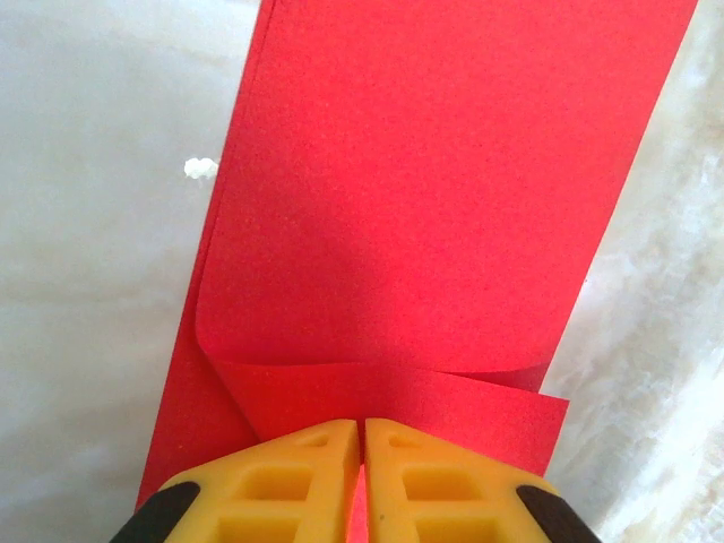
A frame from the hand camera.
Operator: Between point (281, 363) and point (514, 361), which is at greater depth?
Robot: Point (514, 361)
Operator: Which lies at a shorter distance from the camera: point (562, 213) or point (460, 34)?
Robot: Point (460, 34)
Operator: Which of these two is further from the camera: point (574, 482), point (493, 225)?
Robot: Point (574, 482)
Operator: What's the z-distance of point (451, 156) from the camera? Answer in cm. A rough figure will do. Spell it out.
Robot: Nine centimetres
